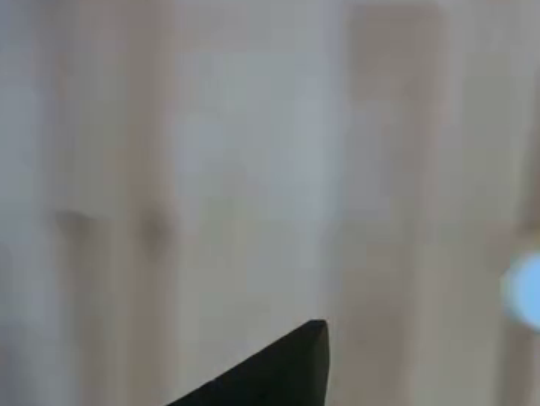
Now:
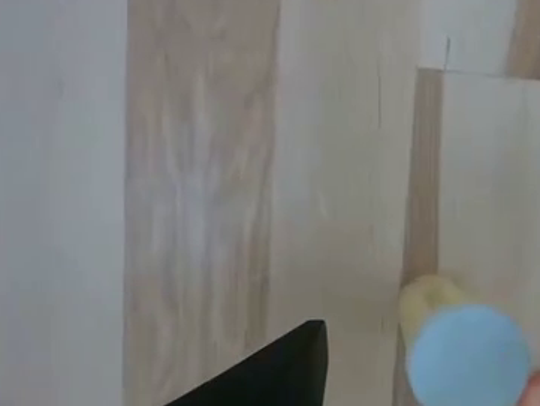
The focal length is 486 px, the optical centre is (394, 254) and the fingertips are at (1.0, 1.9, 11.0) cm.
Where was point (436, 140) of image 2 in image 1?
out of view
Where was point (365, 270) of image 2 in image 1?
[493, 220]
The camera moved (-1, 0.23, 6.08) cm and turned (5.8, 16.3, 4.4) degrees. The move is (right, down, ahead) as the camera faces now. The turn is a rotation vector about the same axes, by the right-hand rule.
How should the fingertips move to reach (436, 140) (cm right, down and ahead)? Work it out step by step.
Same point in image 1: out of view, so can't triangulate
Estimated depth ≈ 16.2 cm
Right of the camera = (x − centre x) × depth / focal length = (436 − 394) × 16.2 / 486 = 1.4 cm
Down from the camera = (y − centre y) × depth / focal length = (140 − 254) × 16.2 / 486 = -3.8 cm
From the fingertips = (right, down, depth) − fingertips = (1.4, -3.8, 16.2) − (1.0, 1.9, 11.0) = (0.4, -5.7, 5.2) cm
Is that point where the fingertips would close? no
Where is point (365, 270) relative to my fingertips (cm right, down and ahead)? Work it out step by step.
Same point in image 1: (493, 220)
Lens distortion: small, but the shift is too small to rely on once the turn is undone
Estimated depth ≈ 16.5 cm
Right of the camera = (x − centre x) × depth / focal length = (365 − 394) × 16.5 / 486 = -1.0 cm
Down from the camera = (y − centre y) × depth / focal length = (270 − 254) × 16.5 / 486 = 0.5 cm
From the fingertips = (right, down, depth) − fingertips = (-1.0, 0.5, 16.5) − (1.0, 1.9, 11.0) = (-2.0, -1.4, 5.5) cm
Is that point where the fingertips would close? no
